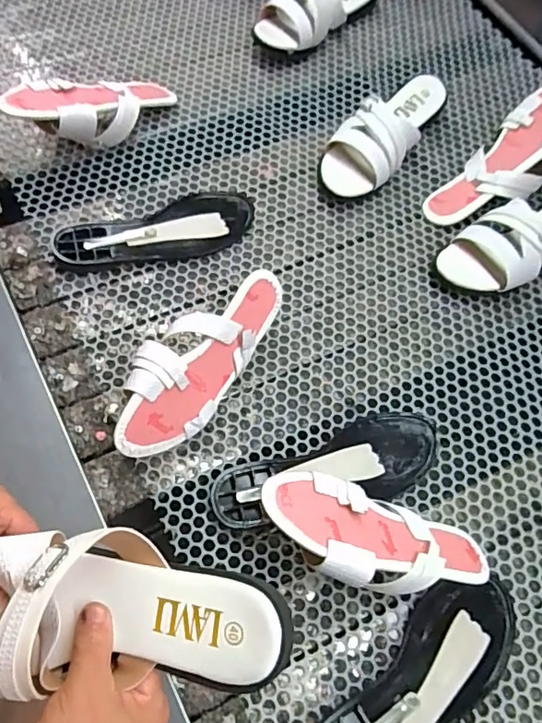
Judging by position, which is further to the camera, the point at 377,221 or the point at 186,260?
the point at 377,221

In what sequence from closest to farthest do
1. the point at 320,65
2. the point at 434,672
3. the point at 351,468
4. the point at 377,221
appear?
the point at 434,672 → the point at 351,468 → the point at 377,221 → the point at 320,65

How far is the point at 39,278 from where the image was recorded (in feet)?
1.999

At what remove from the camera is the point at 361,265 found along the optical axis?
0.699 m

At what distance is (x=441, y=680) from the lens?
473 millimetres

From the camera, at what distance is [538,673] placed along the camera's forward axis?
500mm

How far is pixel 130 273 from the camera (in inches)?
25.00

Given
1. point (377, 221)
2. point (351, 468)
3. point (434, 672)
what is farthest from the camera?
point (377, 221)

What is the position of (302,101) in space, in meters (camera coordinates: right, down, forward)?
(0.041, -0.377, 0.828)

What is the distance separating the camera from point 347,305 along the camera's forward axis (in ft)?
2.190

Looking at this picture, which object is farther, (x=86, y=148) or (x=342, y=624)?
(x=86, y=148)

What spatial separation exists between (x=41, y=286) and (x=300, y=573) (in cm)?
43.7

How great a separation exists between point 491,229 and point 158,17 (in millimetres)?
626

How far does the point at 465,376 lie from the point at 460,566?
0.745 feet

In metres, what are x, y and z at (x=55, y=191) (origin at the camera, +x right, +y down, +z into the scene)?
(-0.280, -0.217, 0.675)

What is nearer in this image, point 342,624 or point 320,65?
point 342,624

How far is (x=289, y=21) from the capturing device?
858mm

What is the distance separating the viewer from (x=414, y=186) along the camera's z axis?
763 millimetres

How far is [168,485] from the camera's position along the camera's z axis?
526 mm

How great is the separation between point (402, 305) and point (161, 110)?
1.403 feet

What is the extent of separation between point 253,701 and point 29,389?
369 millimetres

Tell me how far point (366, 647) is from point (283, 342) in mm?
334

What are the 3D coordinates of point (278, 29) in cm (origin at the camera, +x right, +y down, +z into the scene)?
(0.5, -49.0, 84.8)
